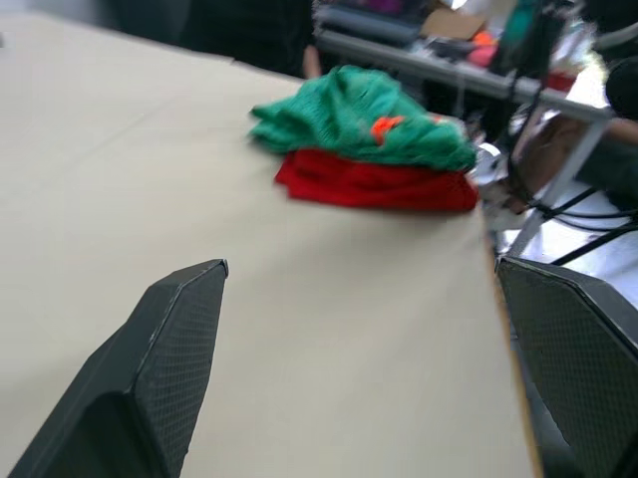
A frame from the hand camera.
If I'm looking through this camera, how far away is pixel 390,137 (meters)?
About 0.359 meters.
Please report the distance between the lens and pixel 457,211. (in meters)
About 0.366 meters.
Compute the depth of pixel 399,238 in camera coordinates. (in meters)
About 0.316 meters.
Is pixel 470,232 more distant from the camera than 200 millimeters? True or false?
True.
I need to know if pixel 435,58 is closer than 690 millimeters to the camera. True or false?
False.
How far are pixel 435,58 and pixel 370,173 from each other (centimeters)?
About 69.3 centimeters.
